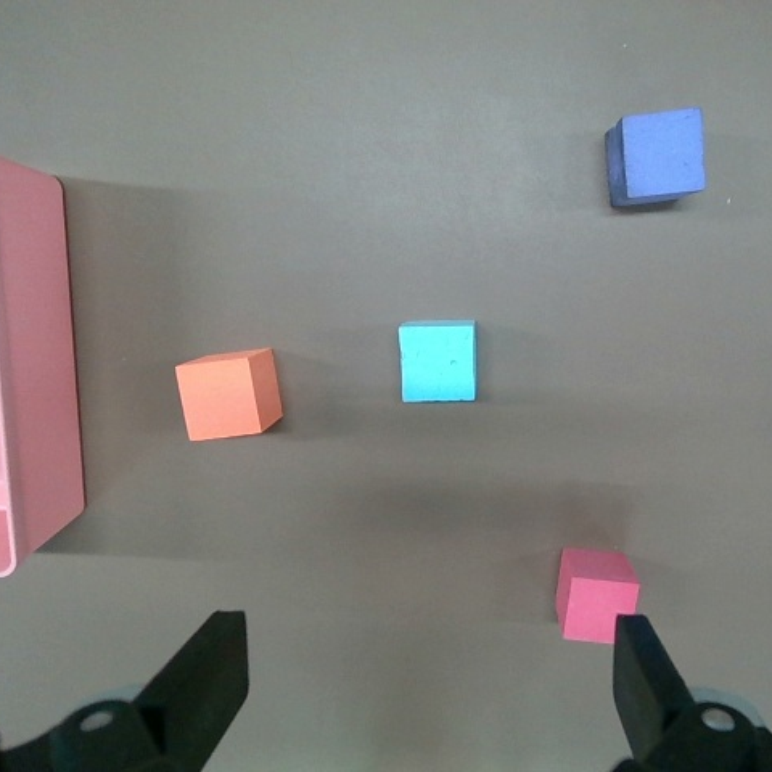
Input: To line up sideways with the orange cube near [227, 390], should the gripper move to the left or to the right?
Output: left
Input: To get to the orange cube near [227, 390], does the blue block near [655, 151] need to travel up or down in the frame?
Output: down
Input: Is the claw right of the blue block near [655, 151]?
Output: no
